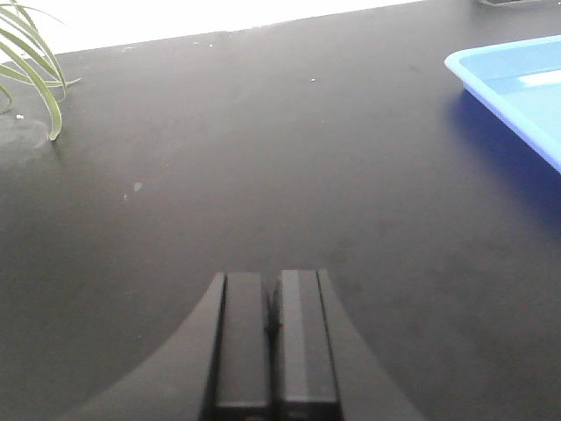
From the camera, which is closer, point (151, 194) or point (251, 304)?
point (251, 304)

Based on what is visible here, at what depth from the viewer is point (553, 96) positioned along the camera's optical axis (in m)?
0.431

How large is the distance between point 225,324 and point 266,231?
9.15 inches

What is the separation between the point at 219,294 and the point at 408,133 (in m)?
0.348

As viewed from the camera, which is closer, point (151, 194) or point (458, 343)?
point (458, 343)

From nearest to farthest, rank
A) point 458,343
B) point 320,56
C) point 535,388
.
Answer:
point 535,388
point 458,343
point 320,56

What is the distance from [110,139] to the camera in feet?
1.607

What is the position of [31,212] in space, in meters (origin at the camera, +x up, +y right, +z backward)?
(-0.019, -0.217, -0.390)

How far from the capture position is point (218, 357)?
0.274ft

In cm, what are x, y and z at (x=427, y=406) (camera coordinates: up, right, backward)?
(-10.2, 7.4, -20.6)

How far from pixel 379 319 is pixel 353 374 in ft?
0.606

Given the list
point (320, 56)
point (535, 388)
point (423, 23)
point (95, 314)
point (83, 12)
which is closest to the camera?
point (535, 388)

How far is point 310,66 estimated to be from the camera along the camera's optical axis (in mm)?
590

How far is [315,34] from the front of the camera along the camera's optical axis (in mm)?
696

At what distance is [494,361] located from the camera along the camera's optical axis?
0.724 feet

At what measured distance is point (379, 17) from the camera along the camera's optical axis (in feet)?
2.370

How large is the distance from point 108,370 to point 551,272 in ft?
0.879

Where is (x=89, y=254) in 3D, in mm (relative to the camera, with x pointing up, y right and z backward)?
(-48, -140, -332)

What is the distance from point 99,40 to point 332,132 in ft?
1.868

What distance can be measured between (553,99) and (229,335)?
0.458m

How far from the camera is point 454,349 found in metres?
0.229

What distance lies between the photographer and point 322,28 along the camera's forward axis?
71.6 centimetres

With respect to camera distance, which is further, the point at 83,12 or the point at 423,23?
the point at 83,12
